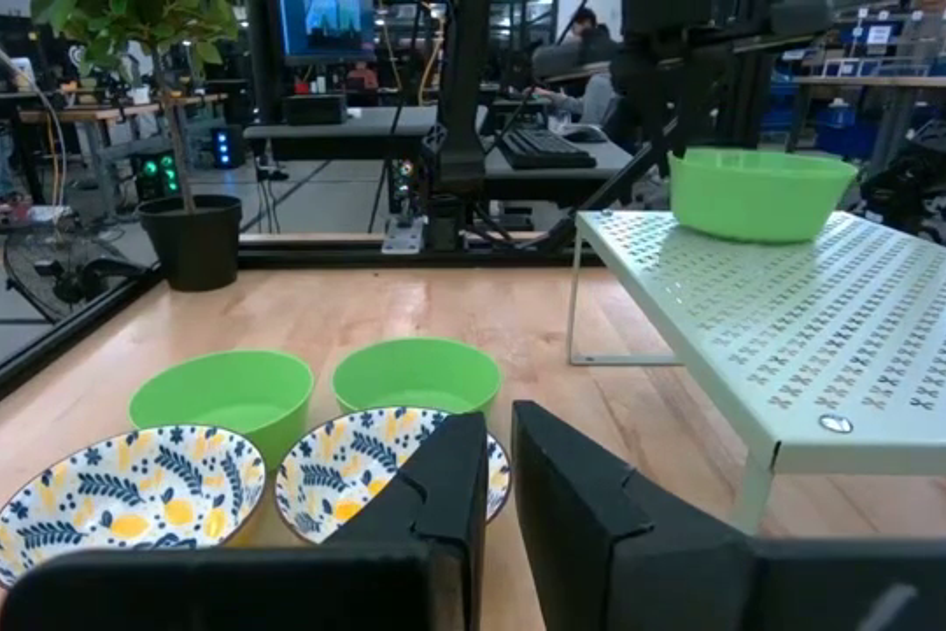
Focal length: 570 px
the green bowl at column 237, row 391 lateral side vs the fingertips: left
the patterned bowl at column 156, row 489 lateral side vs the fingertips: left
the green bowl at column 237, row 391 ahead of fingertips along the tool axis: 28.6 centimeters
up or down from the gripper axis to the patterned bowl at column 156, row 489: down
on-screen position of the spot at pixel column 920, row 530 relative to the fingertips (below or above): below
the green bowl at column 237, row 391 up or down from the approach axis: down
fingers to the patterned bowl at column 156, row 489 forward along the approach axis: 17.1 centimeters
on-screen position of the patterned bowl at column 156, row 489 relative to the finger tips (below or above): below
